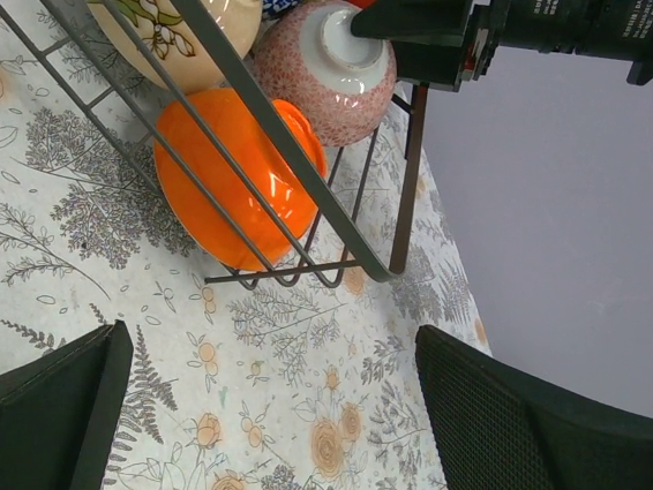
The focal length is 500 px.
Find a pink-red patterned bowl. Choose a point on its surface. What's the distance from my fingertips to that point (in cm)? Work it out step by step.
Where the fingertips would meet: at (268, 330), depth ≈ 14.9 cm
Pink-red patterned bowl: at (325, 69), depth ≈ 35.3 cm
Ahead = object depth - fingertip depth = 35.3 - 14.9 = 20.4 cm
Right of the fingertips ≈ 3.8 cm
Down from the fingertips ≈ -16.0 cm
Distance = √(ahead² + right² + down²) = √(20.4² + 3.8² + (-16.0)²) = 26.2 cm
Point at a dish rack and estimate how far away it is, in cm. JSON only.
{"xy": [193, 12], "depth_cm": 18.3}
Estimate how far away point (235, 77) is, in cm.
19.5
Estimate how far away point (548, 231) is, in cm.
76.3
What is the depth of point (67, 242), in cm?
24.1
